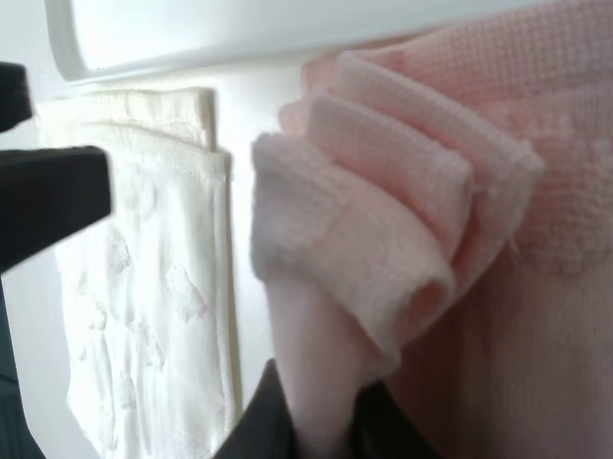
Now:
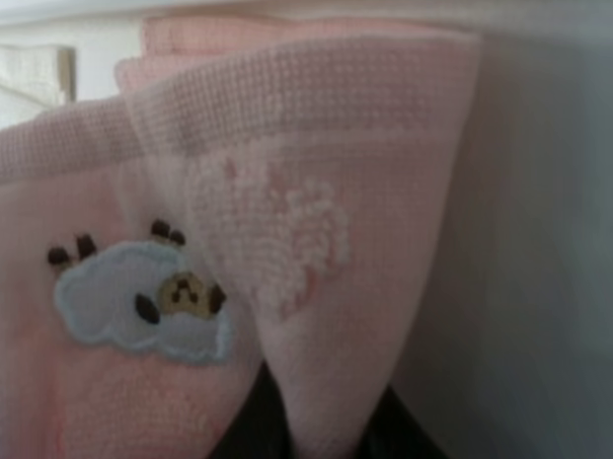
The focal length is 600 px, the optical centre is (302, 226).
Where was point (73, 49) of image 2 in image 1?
[213, 92]
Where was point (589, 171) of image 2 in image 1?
out of view
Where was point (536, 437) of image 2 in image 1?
out of view
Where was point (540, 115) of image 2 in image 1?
out of view
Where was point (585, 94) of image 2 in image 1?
out of view
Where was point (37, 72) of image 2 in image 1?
[178, 113]
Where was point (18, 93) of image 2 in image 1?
[160, 133]
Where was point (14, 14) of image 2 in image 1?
[154, 62]
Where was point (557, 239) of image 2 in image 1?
out of view
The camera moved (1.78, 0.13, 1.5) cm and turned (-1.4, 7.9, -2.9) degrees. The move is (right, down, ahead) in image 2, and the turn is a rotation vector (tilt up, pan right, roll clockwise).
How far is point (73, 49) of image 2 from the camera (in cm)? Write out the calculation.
In image 1: (213, 92)
Lens distortion: small
With the camera's turn undone = (213, 92) rotated by (1.4, -7.9, 2.9) degrees = (133, 66)
Disparity in x = 133 − 73 = 60 px
Pixels from centre = 133 − 302 = -169 px
Depth = (focal length × move right − pixels from centre × move ahead) / disparity = (600 × 1.78 − (-169) × 1.5) / 60 = (1068 − (-253.5)) / 60 = 1321.5 / 60 = 22.0 cm
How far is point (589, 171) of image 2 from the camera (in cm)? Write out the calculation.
In image 1: out of view, so can't triangulate
Estimated depth ≈ 10.3 cm
